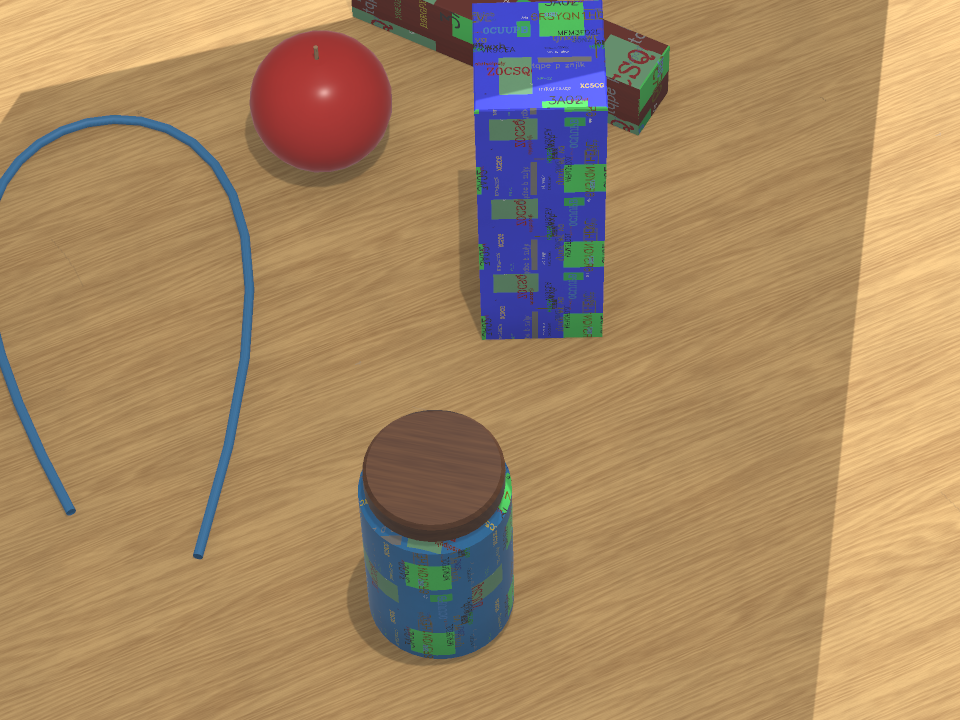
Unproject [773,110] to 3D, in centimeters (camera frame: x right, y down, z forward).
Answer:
(17.8, -15.1, 179.5)

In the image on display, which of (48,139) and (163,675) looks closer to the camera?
(163,675)

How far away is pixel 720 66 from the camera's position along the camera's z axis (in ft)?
5.956

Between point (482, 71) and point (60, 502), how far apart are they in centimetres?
34.1

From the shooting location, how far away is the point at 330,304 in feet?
5.639

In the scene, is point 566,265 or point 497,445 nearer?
point 497,445

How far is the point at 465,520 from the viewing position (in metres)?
1.477

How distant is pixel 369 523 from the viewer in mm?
1499

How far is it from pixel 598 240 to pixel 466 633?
0.758 ft

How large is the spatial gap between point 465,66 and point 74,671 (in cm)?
46.8

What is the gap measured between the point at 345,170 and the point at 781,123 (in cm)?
26.5

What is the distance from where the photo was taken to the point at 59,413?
5.508 feet

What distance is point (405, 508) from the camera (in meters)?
1.481

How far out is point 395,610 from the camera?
5.081 ft

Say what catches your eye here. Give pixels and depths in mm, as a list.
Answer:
- box [540,167]: 1572 mm

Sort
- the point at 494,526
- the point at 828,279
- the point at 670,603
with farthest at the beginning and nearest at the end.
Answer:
the point at 828,279 → the point at 670,603 → the point at 494,526

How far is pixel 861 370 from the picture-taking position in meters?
1.685

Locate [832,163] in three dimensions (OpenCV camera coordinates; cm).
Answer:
(21.1, -11.7, 177.1)
